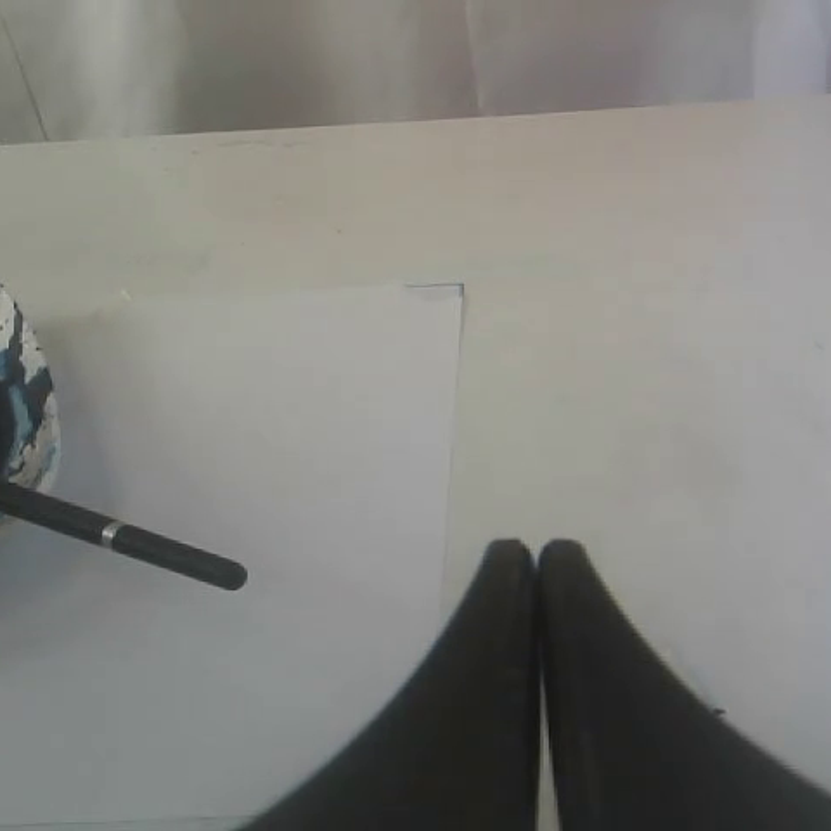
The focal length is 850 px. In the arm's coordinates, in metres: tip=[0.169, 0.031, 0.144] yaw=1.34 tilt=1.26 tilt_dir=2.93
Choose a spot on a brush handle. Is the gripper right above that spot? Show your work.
Brush handle: pixel (7, 497)
Going straight down, the gripper lands: below the image
Gap right in the image ≈ -0.189 m
Gap up in the image ≈ 0.144 m
Image right, in the arm's axes = (cos(yaw), sin(yaw)) = (cos(1.34), sin(1.34)) = (0.229, 0.973)
Image up, in the arm's axes = (-sin(yaw), cos(yaw)) = (-0.973, 0.229)
Move = gap right · image right + gap up · image up = -0.189 · (0.229, 0.973) + 0.144 · (-0.973, 0.229) = (-0.183, -0.151) m
New position = tip + move = (0.169, 0.031) + (-0.183, -0.151) = (-0.014, -0.120) m
Length of the move = √((-0.183)² + (-0.151)²) = 0.237 m
Lined up (within 0.02 m)? 0.237 ≥ 0.02, so no
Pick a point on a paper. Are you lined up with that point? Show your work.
Paper: pixel (269, 431)
Going straight down, the gripper lands: below the image
Gap right in the image ≈ -0.122 m
Gap up in the image ≈ 0.222 m
Image right, in the arm's axes = (cos(yaw), sin(yaw)) = (cos(1.34), sin(1.34)) = (0.229, 0.973)
Image up, in the arm's axes = (-sin(yaw), cos(yaw)) = (-0.973, 0.229)
Move = gap right · image right + gap up · image up = -0.122 · (0.229, 0.973) + 0.222 · (-0.973, 0.229) = (-0.244, -0.068) m
New position = tip + move = (0.169, 0.031) + (-0.244, -0.068) = (-0.075, -0.037) m
Length of the move = √((-0.244)² + (-0.068)²) = 0.253 m
Lined up (within 0.02 m)? 0.253 ≥ 0.02, so no
